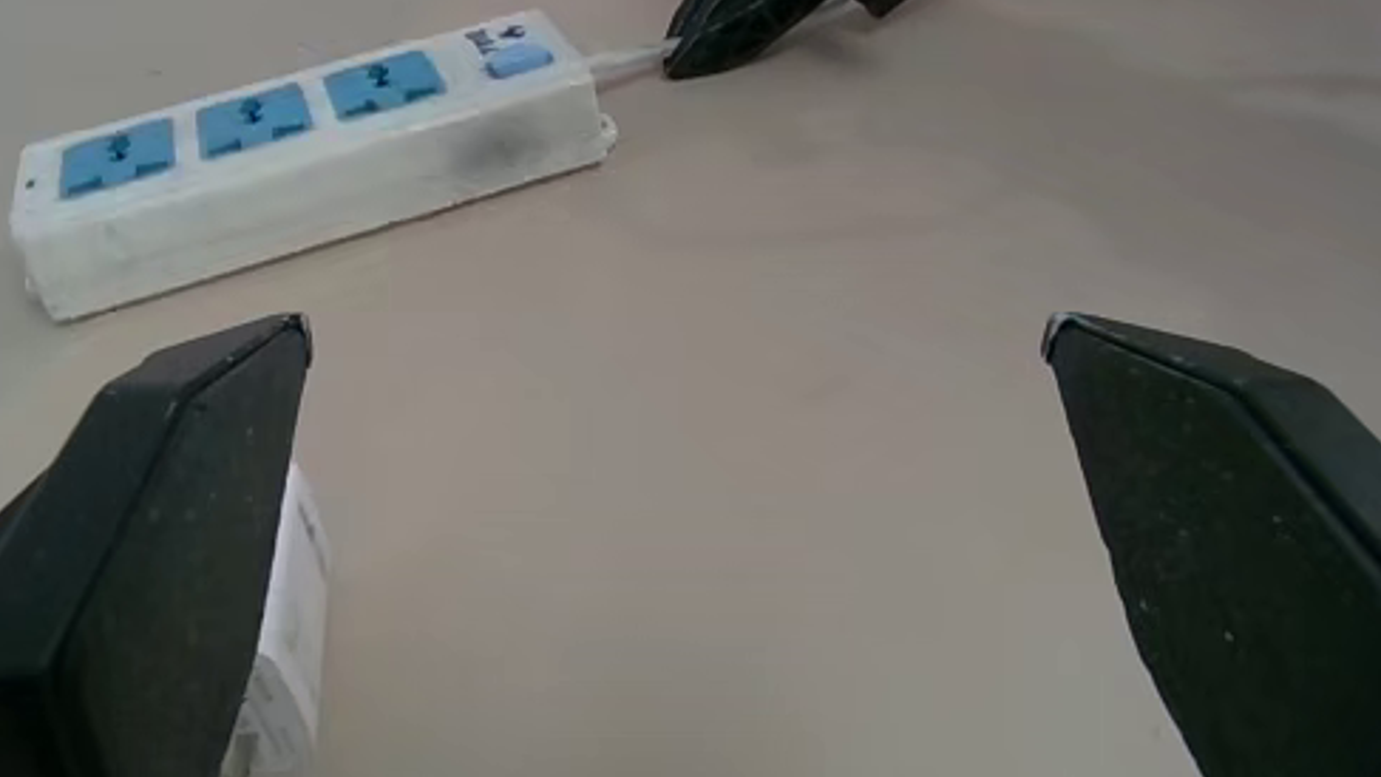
The depth of the charger relative to the strip, from the camera's perspective: closer.
For it to be horizontally centred in the picture, the charger would have to travel to the right.
Considering only the image's vertical axis, the way the strip lies from the charger is up.
